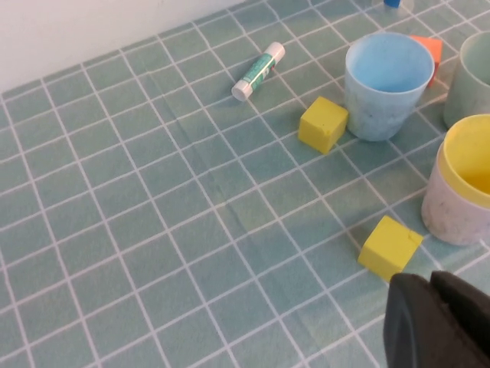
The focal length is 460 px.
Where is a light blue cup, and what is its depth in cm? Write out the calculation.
Position in the image: (388, 67)
Edge pixels: (389, 33), (389, 137)
Size in the image = 137 - 33 = 104 px
Real size ~ 10.1 cm
Depth = focal length * real size / size in the image = 460 * 10.1 / 104 = 44.7 cm
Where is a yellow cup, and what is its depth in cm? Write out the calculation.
Position in the image: (463, 160)
Edge pixels: (463, 119), (463, 197)
Size in the image = 197 - 119 = 78 px
Real size ~ 6.2 cm
Depth = focal length * real size / size in the image = 460 * 6.2 / 78 = 36.6 cm
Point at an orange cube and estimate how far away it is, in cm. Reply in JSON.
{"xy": [436, 45], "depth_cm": 50.8}
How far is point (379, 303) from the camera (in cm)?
39.4
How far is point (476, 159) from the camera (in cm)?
40.2
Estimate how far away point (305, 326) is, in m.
0.386
